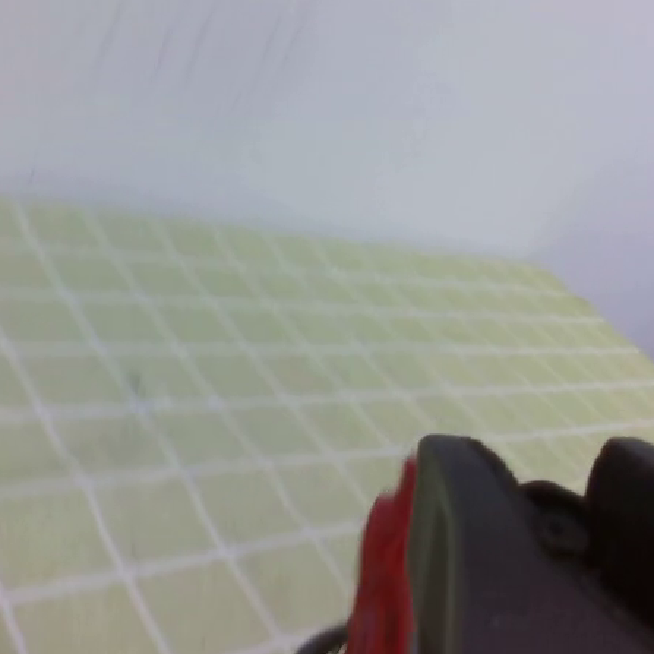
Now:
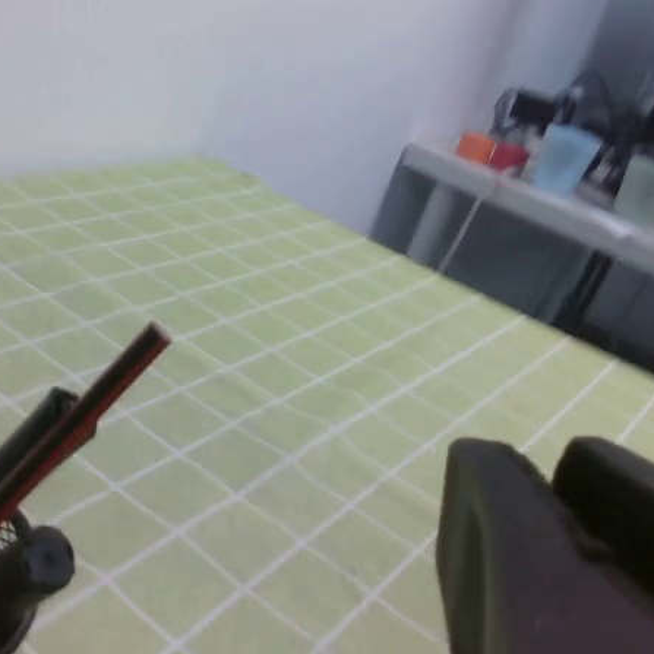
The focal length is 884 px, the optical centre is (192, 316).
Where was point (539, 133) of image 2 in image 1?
out of view
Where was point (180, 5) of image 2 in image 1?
[579, 108]
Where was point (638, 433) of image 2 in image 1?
out of view
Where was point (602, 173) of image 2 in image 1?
out of view
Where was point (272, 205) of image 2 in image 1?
[613, 344]
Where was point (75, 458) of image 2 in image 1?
hidden
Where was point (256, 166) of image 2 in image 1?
[577, 288]
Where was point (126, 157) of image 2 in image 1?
[463, 249]
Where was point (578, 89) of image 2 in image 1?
out of view
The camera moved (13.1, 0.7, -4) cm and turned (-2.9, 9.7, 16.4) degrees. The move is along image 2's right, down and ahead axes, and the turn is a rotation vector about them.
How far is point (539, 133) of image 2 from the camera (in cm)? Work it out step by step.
Match in image 1: out of view, so can't triangulate
Estimated depth ≈ 144.7 cm
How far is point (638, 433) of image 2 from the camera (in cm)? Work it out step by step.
Match in image 1: out of view, so can't triangulate
Estimated depth ≈ 60.0 cm
